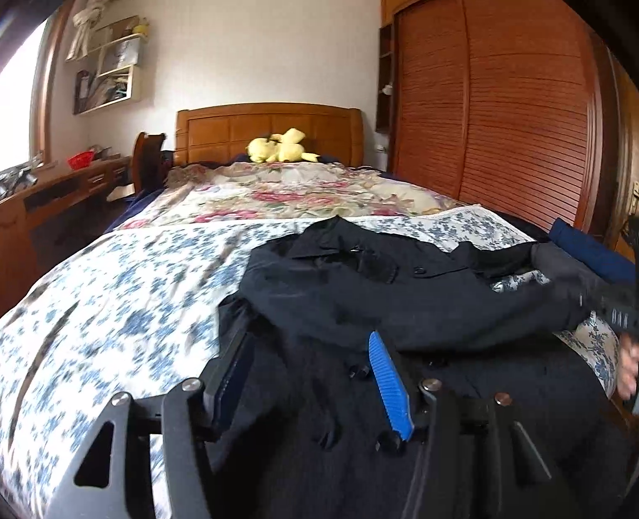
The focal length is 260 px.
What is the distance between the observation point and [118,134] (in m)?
1.393

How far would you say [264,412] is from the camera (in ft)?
0.594

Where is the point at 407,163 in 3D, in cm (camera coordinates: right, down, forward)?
(59.0, -64.8, 156.5)

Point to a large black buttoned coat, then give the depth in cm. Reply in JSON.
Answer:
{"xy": [399, 295], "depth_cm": 39.1}

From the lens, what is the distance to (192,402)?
6.3 centimetres

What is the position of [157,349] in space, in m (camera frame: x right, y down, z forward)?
(-0.207, 0.113, 0.263)

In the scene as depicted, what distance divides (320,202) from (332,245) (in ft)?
1.545

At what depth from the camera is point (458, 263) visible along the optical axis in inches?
18.15

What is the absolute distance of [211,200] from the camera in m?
0.960

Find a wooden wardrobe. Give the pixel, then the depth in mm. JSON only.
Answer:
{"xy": [502, 100], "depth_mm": 725}

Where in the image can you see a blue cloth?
(590, 250)

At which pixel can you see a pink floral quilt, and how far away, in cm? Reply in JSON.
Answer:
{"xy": [282, 192], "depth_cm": 112.8}

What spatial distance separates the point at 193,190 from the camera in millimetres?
1122

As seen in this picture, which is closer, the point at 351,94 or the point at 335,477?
the point at 335,477

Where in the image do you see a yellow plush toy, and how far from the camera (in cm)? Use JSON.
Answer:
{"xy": [280, 149], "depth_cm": 161.2}

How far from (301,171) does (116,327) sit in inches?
54.26

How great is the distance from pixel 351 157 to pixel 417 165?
625mm

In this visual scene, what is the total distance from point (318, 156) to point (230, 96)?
34.06 inches

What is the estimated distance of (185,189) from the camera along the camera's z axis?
1.102 metres

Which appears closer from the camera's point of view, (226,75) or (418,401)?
(418,401)

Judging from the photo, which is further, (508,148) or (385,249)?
(508,148)

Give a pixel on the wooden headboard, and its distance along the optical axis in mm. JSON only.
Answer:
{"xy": [270, 126], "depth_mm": 1689}

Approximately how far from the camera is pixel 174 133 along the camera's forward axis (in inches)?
59.60
